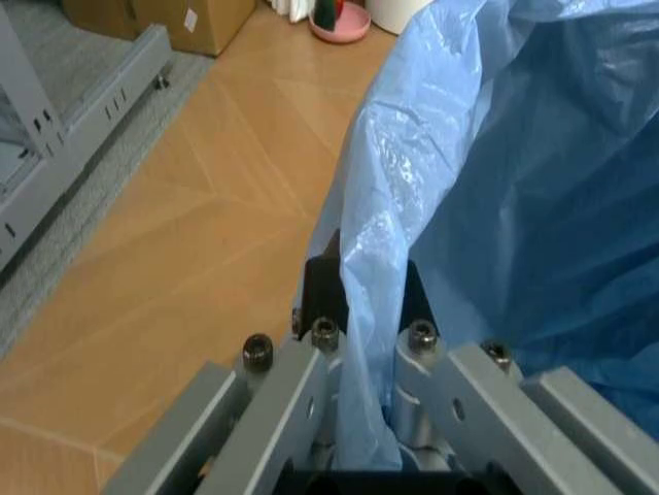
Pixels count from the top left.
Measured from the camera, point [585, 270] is 194 mm away.
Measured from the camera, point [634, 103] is 148 mm away.
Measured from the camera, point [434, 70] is 111 mm away.
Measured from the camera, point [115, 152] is 767 mm away.
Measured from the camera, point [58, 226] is 638 mm away.
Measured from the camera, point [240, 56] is 1018 mm away.
